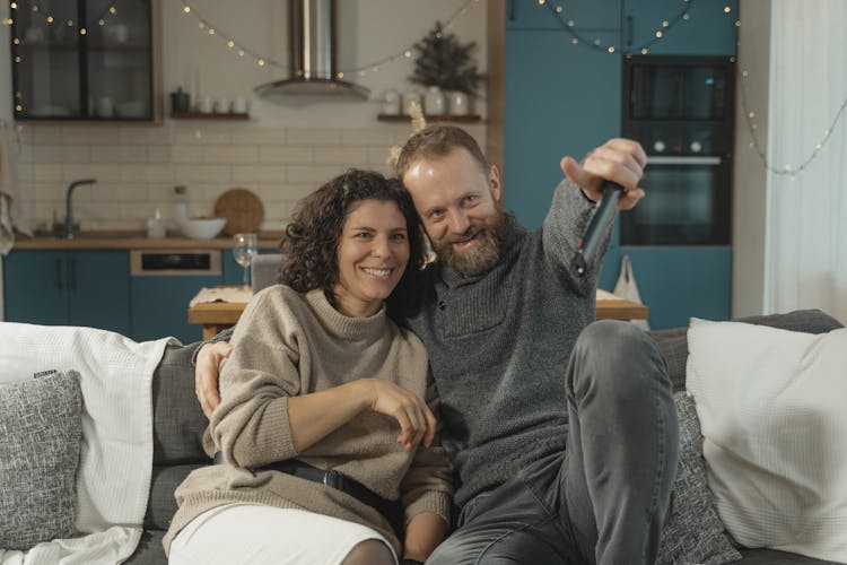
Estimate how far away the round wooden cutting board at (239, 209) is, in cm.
549.6
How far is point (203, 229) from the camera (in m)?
5.11
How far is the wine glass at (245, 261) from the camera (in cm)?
346.9
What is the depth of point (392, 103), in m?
5.46
